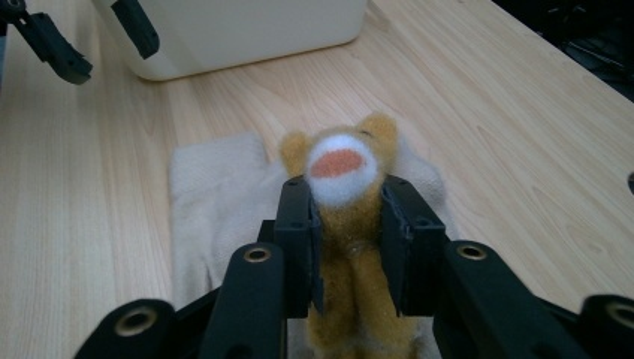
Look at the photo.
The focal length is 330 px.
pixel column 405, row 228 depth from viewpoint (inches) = 2.7
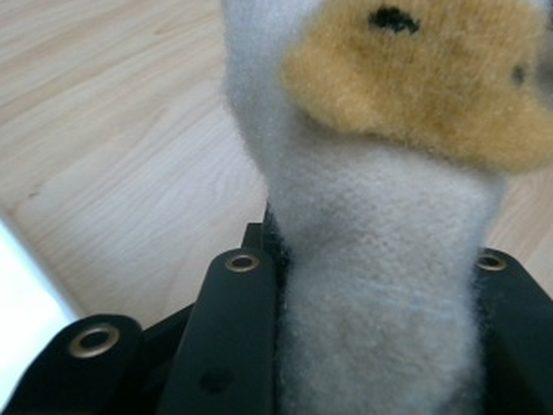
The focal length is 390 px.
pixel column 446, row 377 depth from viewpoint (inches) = 2.4
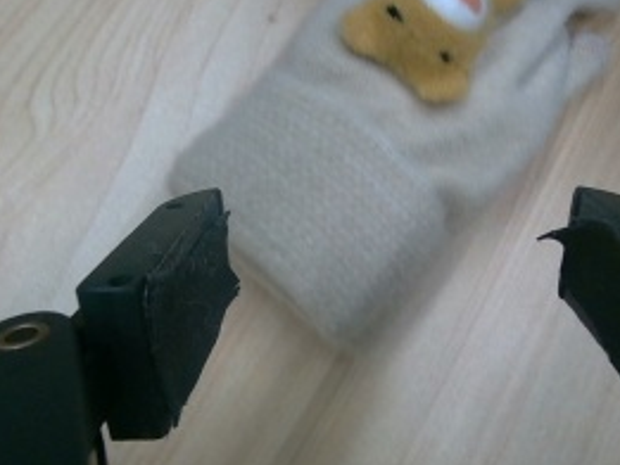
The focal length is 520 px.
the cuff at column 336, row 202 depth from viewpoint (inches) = 5.8
